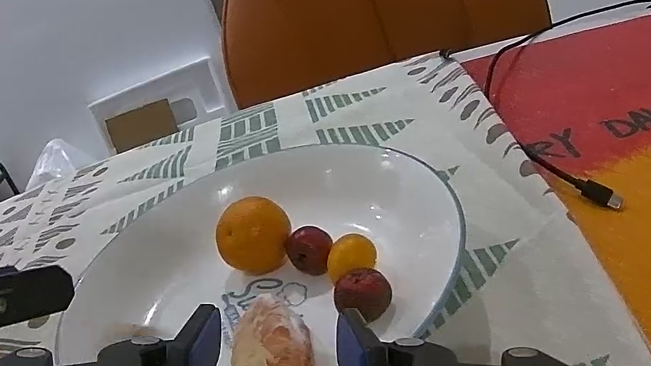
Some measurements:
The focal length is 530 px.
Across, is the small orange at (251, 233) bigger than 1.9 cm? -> yep
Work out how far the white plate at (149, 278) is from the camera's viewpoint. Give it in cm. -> about 30.6 cm
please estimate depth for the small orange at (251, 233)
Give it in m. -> about 0.276 m
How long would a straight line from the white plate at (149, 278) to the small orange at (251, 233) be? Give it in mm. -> about 76 mm
